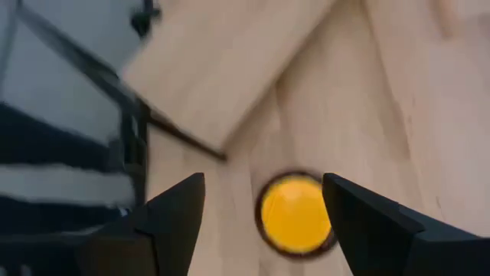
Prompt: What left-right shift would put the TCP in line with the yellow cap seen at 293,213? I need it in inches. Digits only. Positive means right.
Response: +0.9

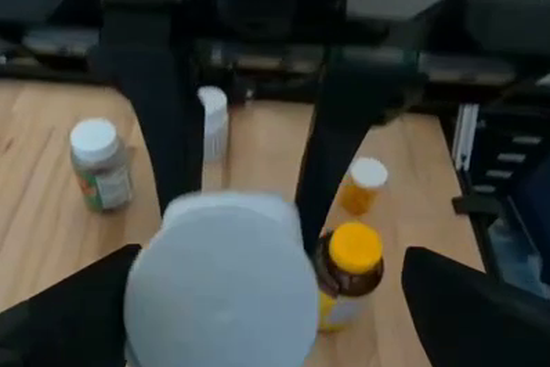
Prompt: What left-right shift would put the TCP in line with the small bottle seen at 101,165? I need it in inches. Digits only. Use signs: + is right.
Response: -6.6

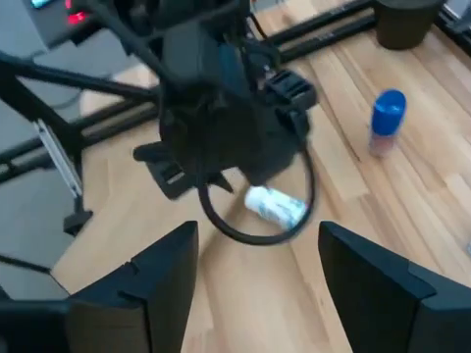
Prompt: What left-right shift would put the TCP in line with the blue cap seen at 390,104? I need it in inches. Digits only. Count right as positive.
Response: +7.7

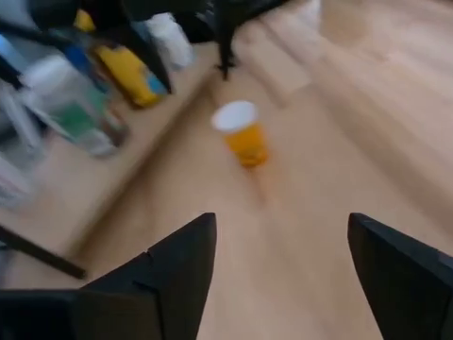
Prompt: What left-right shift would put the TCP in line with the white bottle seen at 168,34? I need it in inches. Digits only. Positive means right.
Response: -5.7

